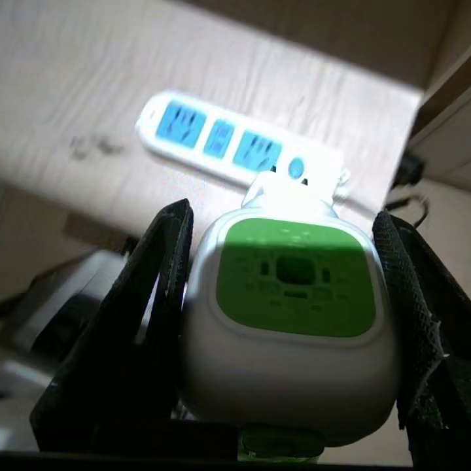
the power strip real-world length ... 17.2 cm
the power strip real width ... 5.6 cm
